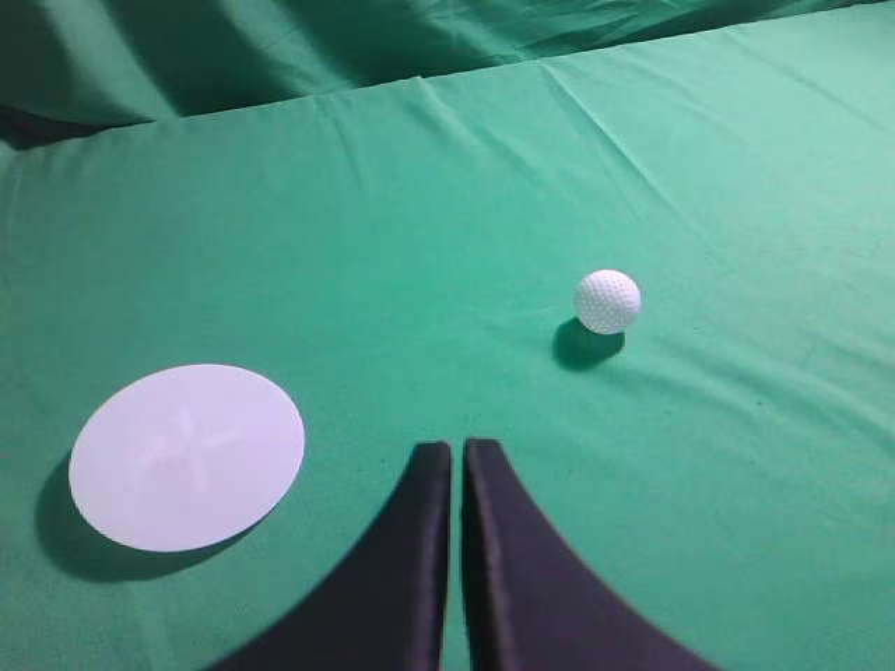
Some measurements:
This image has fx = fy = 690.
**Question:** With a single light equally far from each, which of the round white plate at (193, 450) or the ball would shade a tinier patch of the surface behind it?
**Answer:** the ball

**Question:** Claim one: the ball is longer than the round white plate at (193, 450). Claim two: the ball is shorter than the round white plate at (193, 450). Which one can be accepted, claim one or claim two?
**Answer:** claim two

